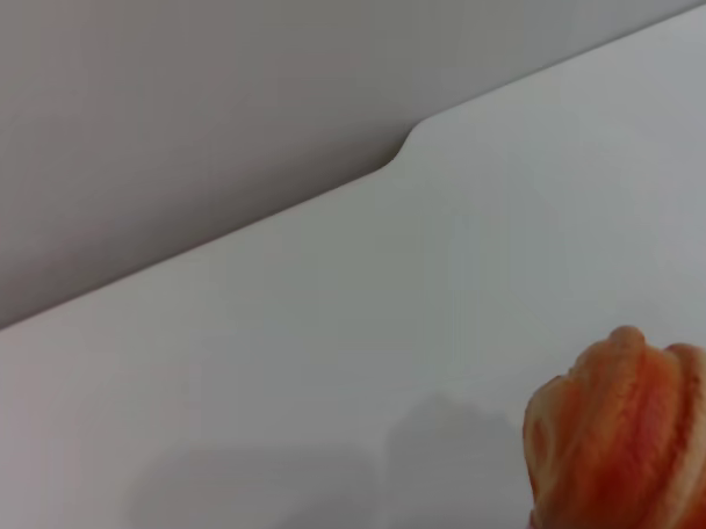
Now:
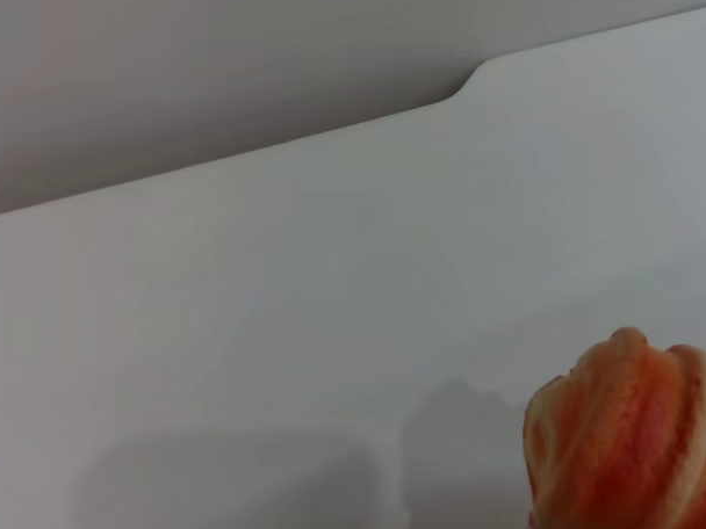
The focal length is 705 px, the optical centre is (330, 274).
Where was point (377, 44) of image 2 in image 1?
[310, 129]
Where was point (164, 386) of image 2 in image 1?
[135, 498]
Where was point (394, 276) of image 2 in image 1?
[344, 357]
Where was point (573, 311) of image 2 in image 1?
[513, 370]
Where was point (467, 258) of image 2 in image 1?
[412, 328]
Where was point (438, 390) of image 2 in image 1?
[391, 467]
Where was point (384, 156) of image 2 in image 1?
[329, 233]
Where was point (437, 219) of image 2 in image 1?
[381, 293]
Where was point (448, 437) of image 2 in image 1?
[403, 514]
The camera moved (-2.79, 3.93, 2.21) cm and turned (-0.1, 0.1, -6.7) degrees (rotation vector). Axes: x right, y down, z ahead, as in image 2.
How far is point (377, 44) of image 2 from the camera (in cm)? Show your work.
Same point in image 1: (310, 129)
Lens distortion: small
Without the rotation = (310, 129) rotated by (0.1, -0.1, 6.7) degrees = (326, 126)
Parallax in y = 126 - 44 = 82 px
Pixels from centre = 126 - 274 = -148 px
Depth = (focal length * move down - pixels from centre * move ahead) / parallax = (705 * 3.93 - (-148) * 2.21) / 82 = (2770.65 - (-327.08)) / 82 = 3097.73 / 82 = 37.8 cm
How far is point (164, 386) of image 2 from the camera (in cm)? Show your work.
Same point in image 1: (135, 498)
Lens distortion: small
Without the rotation = (135, 498) rotated by (0.1, -0.1, 6.7) degrees = (109, 472)
Parallax in y = 472 - 386 = 86 px
Pixels from centre = 472 - 274 = 198 px
Depth = (focal length * move down - pixels from centre * move ahead) / parallax = (705 * 3.93 - 198 * 2.21) / 86 = (2770.65 - 437.58) / 86 = 2333.07 / 86 = 27.1 cm
